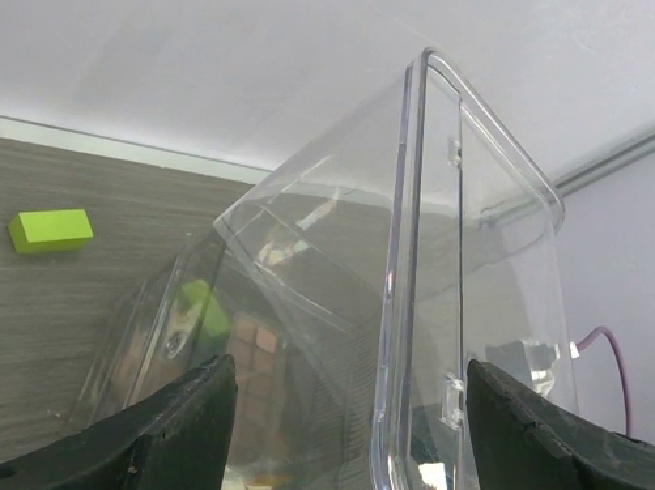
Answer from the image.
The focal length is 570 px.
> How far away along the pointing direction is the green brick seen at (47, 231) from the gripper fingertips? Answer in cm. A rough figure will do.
23 cm
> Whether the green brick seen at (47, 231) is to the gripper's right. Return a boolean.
false
